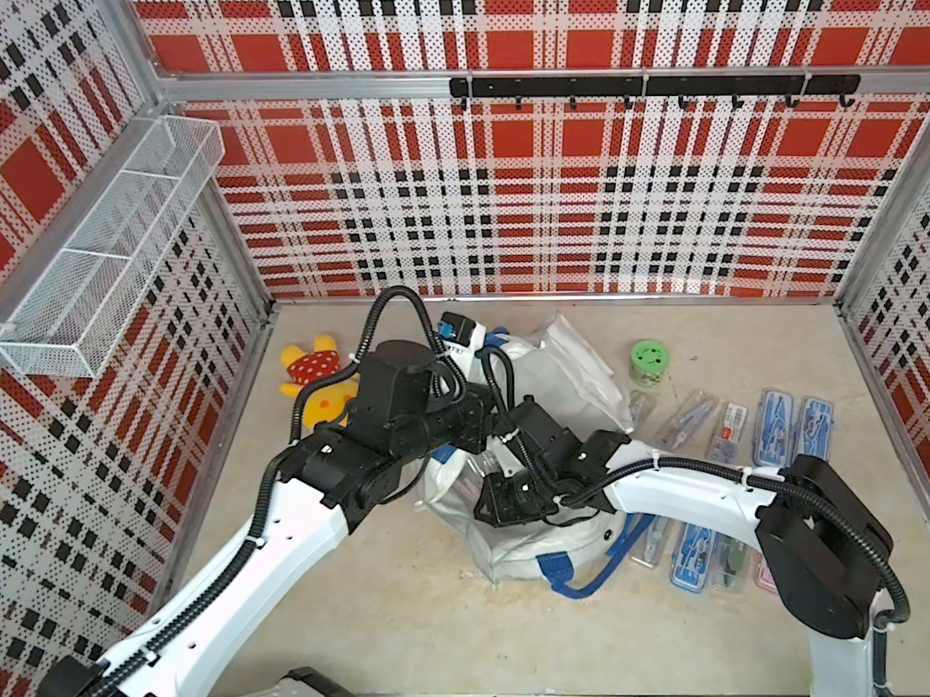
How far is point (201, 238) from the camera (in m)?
1.073
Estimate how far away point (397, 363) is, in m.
0.554
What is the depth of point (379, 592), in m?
0.883
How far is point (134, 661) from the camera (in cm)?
40.0
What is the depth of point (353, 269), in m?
1.232
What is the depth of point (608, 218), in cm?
115.1
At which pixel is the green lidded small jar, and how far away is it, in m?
(649, 358), 1.083 m
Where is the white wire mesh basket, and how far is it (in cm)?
(69, 321), 69.5 cm
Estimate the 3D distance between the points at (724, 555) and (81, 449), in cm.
87.1
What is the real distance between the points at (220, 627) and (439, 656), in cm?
45.4
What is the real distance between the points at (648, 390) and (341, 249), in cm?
63.9
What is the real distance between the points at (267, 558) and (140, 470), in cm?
56.4
